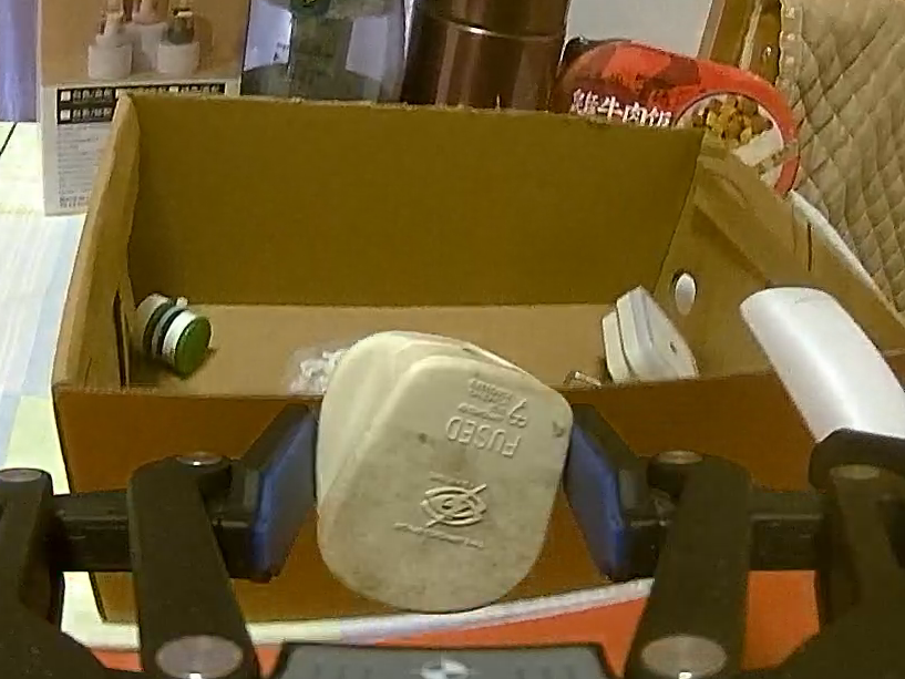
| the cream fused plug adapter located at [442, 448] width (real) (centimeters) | 4 |
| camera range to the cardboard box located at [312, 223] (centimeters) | 44 |
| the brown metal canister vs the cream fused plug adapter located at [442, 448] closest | cream fused plug adapter |
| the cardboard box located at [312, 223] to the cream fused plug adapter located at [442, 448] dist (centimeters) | 32 |
